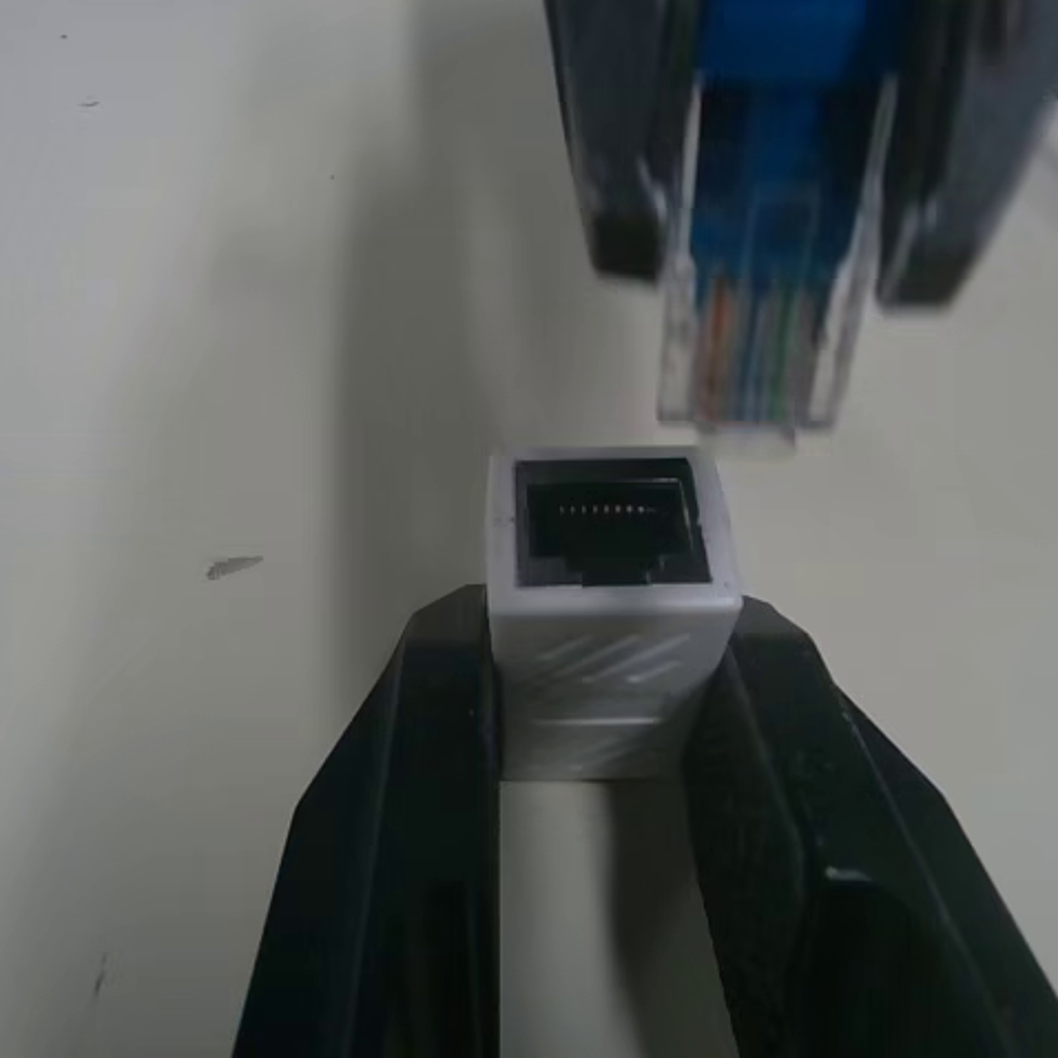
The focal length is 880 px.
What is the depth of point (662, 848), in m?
0.088
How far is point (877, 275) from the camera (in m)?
0.058
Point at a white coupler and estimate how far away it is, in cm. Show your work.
Location: (609, 603)
Edges: (490, 617), (740, 610)
Span in the image = sqrt((740 - 490)^2 + (617 - 610)^2) = 250 px
True span ≈ 2.0 cm
Depth = focal length * true span / span in the image = 880 * 2.0 / 250 = 7.0 cm
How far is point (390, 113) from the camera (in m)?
0.174
